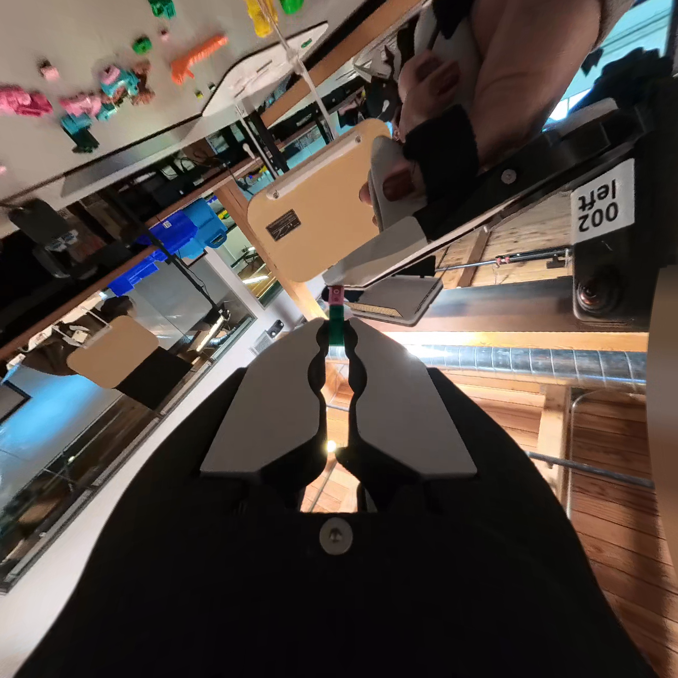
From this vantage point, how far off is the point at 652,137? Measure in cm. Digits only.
12.5
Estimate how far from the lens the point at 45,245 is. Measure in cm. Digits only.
40.0
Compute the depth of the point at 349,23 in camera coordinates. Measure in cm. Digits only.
55.2
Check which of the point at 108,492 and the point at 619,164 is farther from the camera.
point at 108,492
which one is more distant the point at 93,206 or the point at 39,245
point at 93,206
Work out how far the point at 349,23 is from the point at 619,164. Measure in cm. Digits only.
68.0
